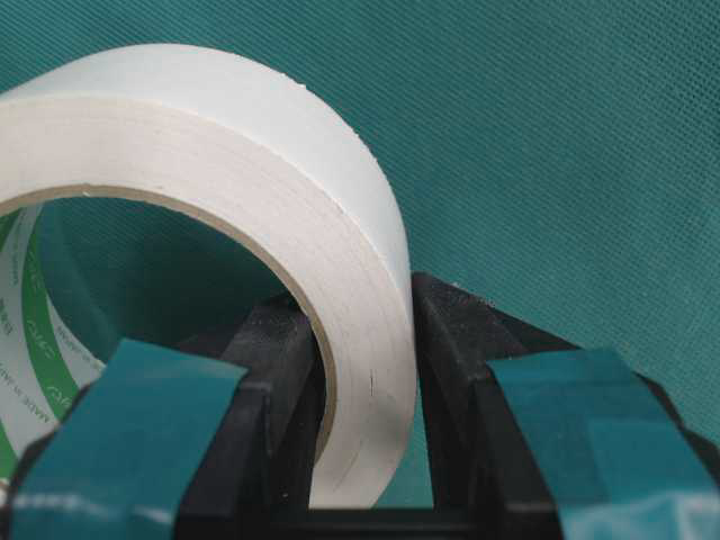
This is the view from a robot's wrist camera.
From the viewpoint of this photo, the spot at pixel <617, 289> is 17.2 cm away.
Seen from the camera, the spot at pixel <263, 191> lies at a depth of 10.6 cm.
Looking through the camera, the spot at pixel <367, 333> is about 11.9 cm away.
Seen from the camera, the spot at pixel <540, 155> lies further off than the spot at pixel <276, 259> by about 5.3 cm.
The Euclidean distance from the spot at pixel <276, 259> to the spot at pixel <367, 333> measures 2.0 cm.
